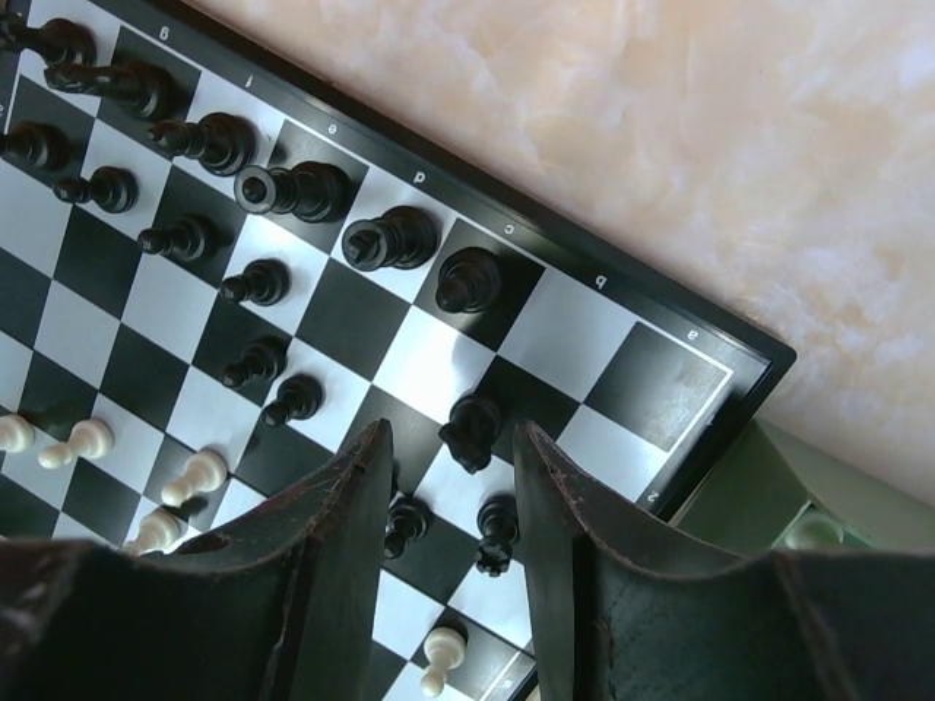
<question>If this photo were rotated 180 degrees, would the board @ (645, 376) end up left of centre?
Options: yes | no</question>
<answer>yes</answer>
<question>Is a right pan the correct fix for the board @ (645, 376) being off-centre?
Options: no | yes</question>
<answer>yes</answer>
